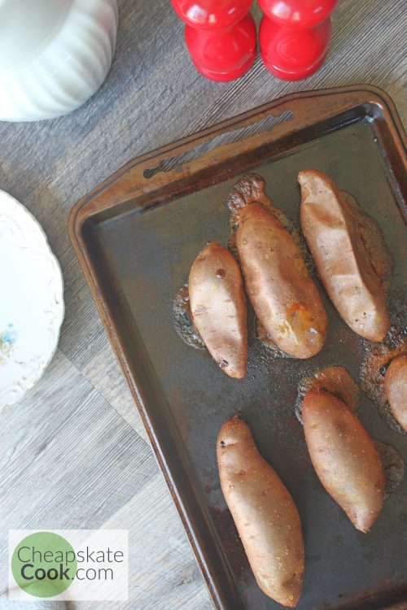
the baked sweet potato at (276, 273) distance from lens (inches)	27
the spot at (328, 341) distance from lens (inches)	28
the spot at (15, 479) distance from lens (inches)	30
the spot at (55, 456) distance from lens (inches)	30
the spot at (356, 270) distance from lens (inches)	26
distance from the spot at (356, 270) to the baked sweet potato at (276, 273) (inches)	3
